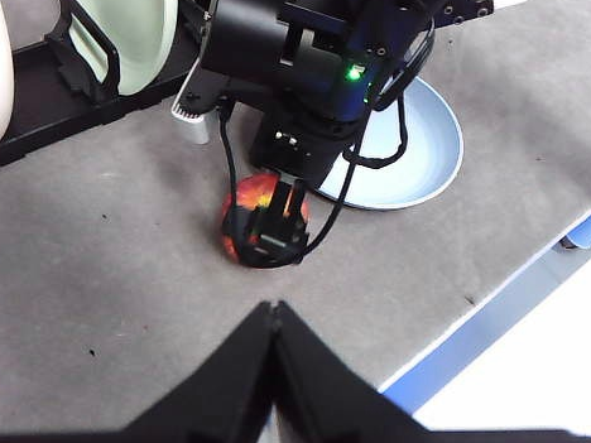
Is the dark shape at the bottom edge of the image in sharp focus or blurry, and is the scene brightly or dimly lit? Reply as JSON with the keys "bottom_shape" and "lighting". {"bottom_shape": "blurry", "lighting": "bright"}
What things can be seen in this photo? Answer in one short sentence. A black robot arm with a gripper, a red and yellow apple, a pale blue plate, and a black rack holding pale dishes are on a grey surface.
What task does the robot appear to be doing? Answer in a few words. Grasping an apple
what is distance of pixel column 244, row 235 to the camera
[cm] 44.6
